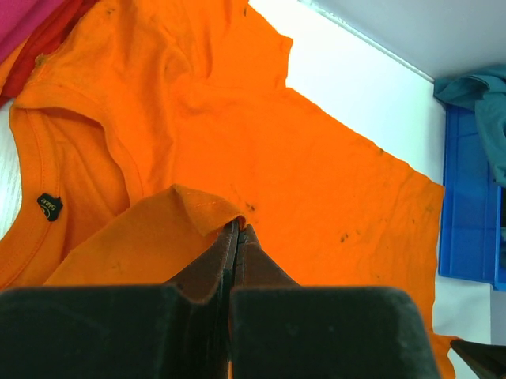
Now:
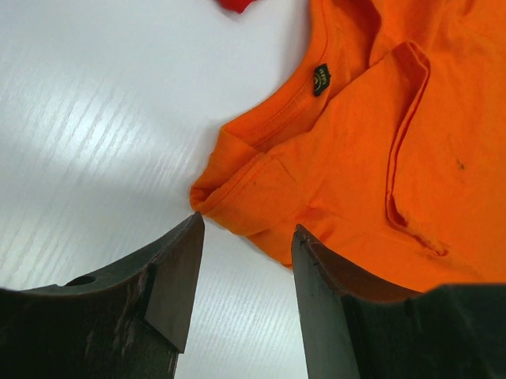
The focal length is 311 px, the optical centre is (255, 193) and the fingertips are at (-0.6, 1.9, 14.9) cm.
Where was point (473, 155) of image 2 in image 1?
[260, 193]
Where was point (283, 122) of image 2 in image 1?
[25, 258]
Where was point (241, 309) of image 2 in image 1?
out of view
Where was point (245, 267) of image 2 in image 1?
out of view
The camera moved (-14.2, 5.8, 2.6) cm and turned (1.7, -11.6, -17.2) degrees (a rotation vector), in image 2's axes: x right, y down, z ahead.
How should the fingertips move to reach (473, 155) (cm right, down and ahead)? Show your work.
Match in image 1: (260, 193)
Lens distortion: small
Without the rotation = (260, 193) rotated by (-1.7, 11.6, 17.2) degrees = (321, 213)
Shift in x = 321 - 473 = -152 px
Pixels from centre = 321 - 255 = 66 px
Depth = (focal length · move right - pixels from centre · move ahead) / shift = (311 · (-14.2) - 66 · 2.6) / (-152) = (-4416.2 - 171.6) / (-152) = -4587.8 / (-152) = 30.2 cm
Right of the camera ≈ 21.5 cm
Down from the camera ≈ -3.8 cm
Offset = (right, down, depth) - fingertips = (21.5, -3.8, 30.2) - (-0.6, 1.9, 14.9) = (22.1, -5.7, 15.3) cm
If I closed now, would that point be between the fingertips? no
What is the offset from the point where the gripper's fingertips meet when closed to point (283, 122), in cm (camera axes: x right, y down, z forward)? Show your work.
Match in image 1: (25, 258)
Lens distortion: small
Without the rotation = (25, 258) rotated by (-1.7, 11.6, 17.2) degrees = (101, 205)
Shift in x = 101 - 283 = -182 px
Pixels from centre = 101 - 255 = -154 px
Depth = (focal length · move right - pixels from centre · move ahead) / shift = (311 · (-14.2) - (-154) · 2.6) / (-182) = (-4416.2 - (-400.4)) / (-182) = -4015.8 / (-182) = 22.1 cm
Right of the camera = (x - centre x) · depth / focal length = (283 - 255) · 22.1 / 311 = 2.0 cm
Down from the camera = (y - centre y) · depth / focal length = (122 - 193) · 22.1 / 311 = -5.0 cm
Offset = (right, down, depth) - fingertips = (2.0, -5.0, 22.1) - (-0.6, 1.9, 14.9) = (2.6, -6.9, 7.2) cm
If I closed now, would that point be between the fingertips? no
